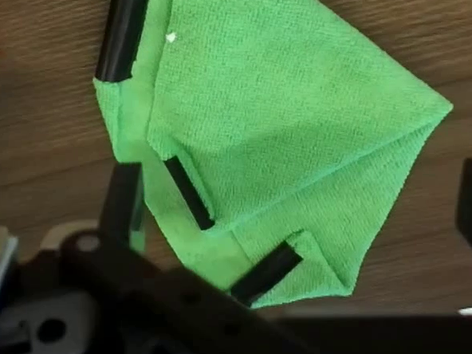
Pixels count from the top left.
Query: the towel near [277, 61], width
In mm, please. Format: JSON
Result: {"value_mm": 184}
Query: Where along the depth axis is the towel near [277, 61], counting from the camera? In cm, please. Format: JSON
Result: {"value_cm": 29.6}
